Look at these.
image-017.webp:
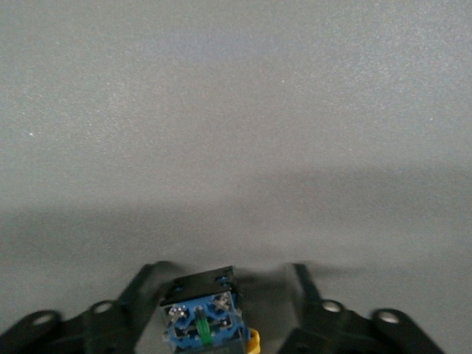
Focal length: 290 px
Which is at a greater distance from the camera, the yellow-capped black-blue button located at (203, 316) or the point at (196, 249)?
point at (196, 249)
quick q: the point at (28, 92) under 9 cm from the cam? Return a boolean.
false
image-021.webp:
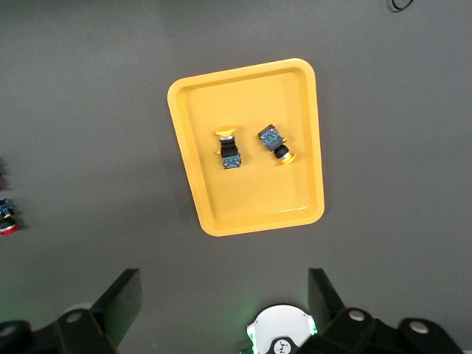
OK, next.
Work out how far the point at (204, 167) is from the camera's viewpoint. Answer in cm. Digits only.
59.5
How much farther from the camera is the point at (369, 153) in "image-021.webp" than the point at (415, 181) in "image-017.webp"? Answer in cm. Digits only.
42.8
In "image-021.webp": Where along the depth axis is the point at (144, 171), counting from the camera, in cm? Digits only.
60.5
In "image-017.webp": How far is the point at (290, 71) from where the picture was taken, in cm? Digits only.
14.1
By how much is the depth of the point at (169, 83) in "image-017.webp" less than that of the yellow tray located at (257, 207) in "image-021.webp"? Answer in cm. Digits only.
48.6
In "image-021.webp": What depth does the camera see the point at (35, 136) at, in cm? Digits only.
58.1
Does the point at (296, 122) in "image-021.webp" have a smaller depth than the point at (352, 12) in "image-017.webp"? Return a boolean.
false
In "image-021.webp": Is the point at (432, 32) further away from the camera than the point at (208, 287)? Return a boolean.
false
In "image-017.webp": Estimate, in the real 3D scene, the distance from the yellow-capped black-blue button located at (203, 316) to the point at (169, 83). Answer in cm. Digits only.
11.4
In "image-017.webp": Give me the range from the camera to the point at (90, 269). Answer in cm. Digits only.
15.4
